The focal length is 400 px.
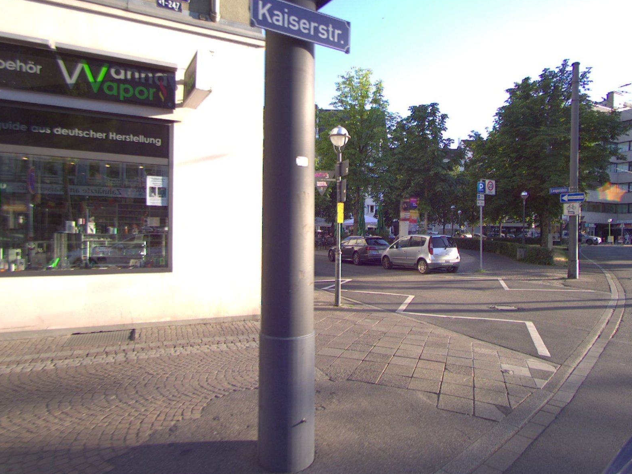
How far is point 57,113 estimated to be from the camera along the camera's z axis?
5453 millimetres

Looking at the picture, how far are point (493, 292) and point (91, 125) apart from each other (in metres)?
9.99

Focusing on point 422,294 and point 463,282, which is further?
point 463,282

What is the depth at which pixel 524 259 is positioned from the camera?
808 inches

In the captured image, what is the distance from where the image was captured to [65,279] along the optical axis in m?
5.59

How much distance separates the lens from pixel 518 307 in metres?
8.56

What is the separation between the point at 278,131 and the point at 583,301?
936cm

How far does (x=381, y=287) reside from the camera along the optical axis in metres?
11.4

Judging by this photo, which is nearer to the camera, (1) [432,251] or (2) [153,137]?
(2) [153,137]

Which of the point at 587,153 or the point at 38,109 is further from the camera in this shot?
the point at 587,153

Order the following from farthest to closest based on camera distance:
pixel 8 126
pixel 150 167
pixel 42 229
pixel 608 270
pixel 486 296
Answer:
pixel 608 270
pixel 42 229
pixel 486 296
pixel 150 167
pixel 8 126

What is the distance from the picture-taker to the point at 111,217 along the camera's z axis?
11.2 meters

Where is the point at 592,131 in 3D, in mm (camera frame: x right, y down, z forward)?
(15239, -5572, 21503)

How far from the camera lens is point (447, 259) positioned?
50.5 feet

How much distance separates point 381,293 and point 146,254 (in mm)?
6008

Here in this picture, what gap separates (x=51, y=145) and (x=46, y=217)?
8.14m

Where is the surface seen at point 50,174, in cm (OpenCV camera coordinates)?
(-812, -186, 1245)

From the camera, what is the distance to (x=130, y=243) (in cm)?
987

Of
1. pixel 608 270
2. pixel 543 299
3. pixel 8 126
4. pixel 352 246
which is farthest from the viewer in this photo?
pixel 352 246

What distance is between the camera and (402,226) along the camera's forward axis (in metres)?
26.6

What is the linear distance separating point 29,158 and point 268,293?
5516 millimetres

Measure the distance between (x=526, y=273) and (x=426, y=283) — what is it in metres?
5.06

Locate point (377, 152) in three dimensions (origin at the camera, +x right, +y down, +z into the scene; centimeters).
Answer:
(390, -509, 2495)
